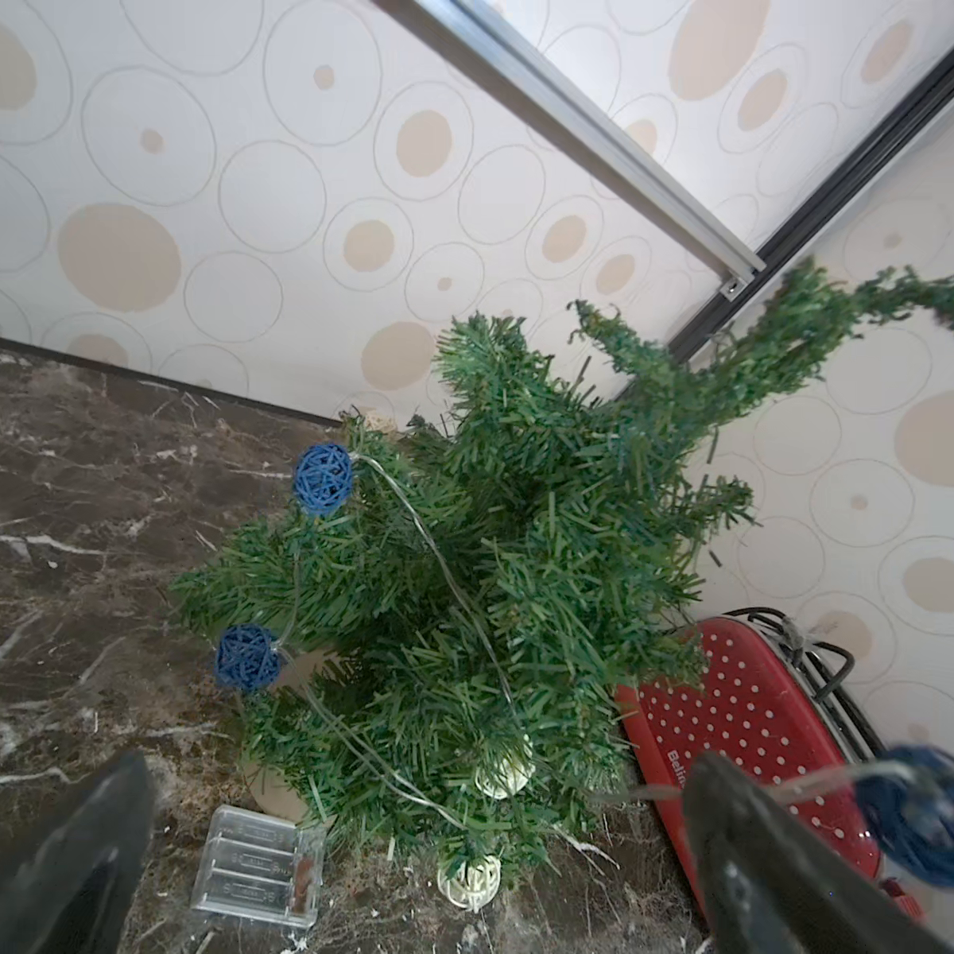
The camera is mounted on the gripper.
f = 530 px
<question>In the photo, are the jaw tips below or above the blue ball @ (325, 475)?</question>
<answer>below</answer>
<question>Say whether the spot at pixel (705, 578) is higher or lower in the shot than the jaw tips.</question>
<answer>higher</answer>
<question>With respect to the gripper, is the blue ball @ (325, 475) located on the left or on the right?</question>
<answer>left</answer>
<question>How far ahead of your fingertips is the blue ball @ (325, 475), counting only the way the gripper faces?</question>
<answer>13.1 cm</answer>
